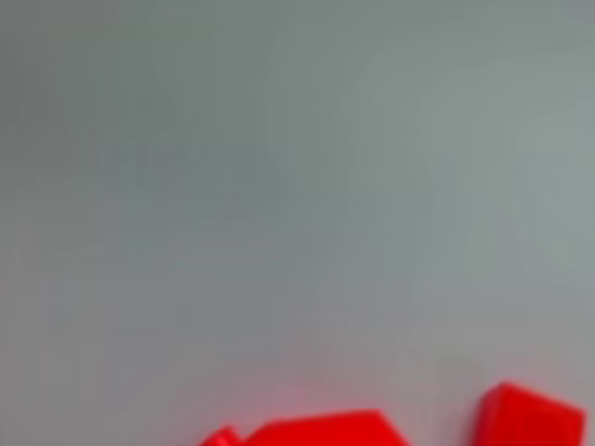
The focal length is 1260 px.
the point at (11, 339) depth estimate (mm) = 216
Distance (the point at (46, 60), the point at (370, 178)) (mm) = 65
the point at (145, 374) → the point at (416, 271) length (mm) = 53
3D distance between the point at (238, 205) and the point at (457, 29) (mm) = 60
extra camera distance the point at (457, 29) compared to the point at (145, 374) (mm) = 36
